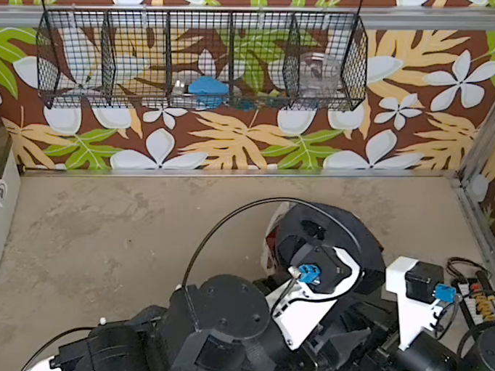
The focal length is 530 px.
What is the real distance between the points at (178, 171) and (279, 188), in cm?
23.9
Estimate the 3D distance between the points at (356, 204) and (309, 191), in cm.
10.7
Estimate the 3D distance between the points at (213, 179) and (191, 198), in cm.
7.5
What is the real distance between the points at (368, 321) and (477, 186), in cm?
86.5
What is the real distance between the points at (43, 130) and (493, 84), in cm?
95.6
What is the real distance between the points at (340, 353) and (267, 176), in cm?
82.3
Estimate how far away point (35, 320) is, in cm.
100.5
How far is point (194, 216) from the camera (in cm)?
116.7
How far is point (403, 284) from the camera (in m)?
0.529
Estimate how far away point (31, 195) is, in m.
1.199
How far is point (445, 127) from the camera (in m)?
1.181
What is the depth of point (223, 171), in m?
1.278
